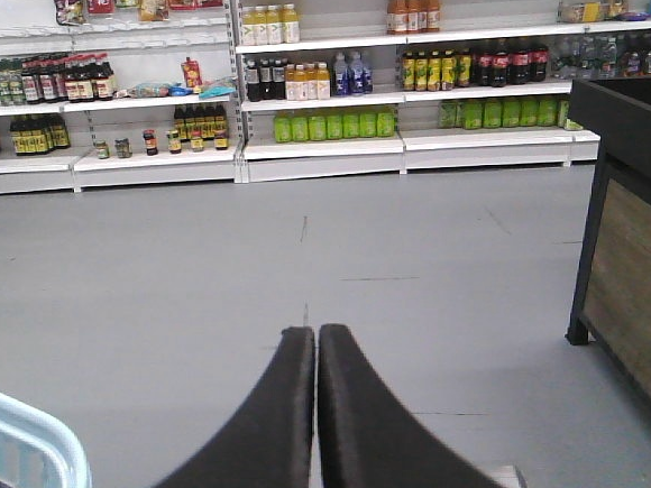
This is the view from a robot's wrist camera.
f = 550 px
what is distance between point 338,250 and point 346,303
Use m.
0.41 metres.

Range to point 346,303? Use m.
1.93 metres.

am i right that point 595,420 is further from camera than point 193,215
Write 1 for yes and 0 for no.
0

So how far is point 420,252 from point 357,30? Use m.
1.57 metres.

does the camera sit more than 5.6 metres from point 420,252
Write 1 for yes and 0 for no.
0

